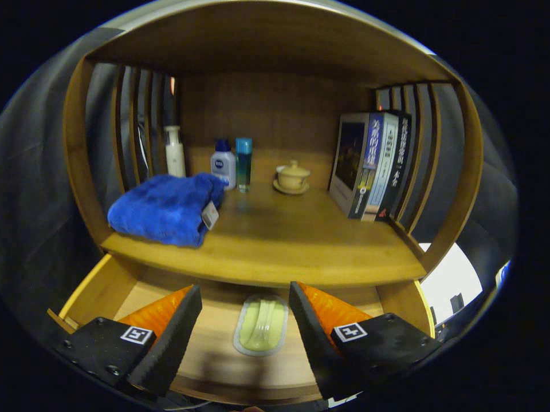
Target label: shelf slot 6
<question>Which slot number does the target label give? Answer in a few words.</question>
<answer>Shelf slot 6</answer>
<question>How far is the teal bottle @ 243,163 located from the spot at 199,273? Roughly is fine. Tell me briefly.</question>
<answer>Approximately 307 millimetres.</answer>
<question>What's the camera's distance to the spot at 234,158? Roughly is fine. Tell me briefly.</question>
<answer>It's 432 millimetres away.</answer>
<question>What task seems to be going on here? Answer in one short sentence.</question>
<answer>The gripper seems to be reaching toward an item in the open drawer.</answer>
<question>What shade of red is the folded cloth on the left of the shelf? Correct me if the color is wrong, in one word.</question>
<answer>Blue</answer>
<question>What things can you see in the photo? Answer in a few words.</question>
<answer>Towel, bottles, lidded cup, books, wooden shelf, open drawer, gripper</answer>
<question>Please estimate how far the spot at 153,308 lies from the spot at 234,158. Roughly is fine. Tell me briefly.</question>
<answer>About 410 millimetres apart.</answer>
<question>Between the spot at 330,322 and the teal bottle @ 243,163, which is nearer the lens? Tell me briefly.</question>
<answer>The spot at 330,322.</answer>
